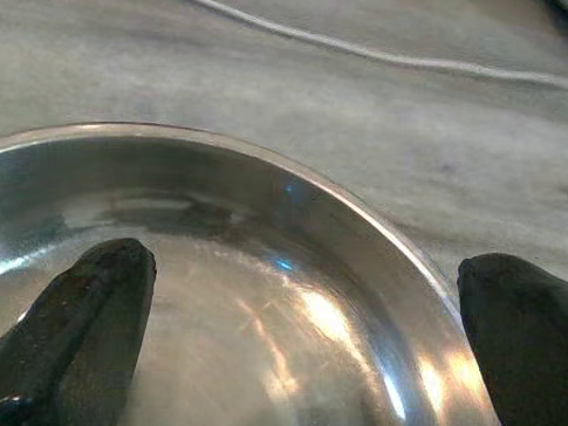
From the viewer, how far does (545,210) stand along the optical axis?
0.730 ft

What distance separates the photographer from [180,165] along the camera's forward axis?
0.444 ft

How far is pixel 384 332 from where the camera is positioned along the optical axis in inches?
5.26

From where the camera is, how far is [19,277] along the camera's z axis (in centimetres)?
12.1

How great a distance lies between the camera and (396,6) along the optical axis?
313mm

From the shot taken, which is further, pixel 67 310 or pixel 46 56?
pixel 46 56

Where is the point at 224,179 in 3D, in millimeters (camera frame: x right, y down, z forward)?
(-17, -10, 138)

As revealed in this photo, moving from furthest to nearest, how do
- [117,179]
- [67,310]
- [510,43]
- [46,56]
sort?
[510,43] > [46,56] > [117,179] > [67,310]

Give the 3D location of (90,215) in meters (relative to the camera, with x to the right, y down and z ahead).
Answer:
(-0.054, 0.001, 0.131)

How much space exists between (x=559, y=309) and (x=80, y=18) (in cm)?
21.0

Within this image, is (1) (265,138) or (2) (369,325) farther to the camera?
(1) (265,138)

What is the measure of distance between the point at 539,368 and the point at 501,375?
0.042ft

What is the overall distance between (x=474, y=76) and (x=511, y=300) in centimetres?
23.4

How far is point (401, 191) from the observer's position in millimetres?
199

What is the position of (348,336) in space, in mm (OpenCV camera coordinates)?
(18, 35, 135)

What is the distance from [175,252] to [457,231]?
0.379 feet

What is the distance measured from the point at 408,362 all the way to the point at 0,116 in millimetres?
151

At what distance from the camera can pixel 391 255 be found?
0.443ft

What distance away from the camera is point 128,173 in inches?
5.19

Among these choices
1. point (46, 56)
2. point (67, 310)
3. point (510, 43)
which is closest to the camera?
point (67, 310)

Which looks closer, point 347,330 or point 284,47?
point 347,330

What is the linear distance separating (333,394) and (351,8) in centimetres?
23.8

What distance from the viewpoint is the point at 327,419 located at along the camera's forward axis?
4.87 inches
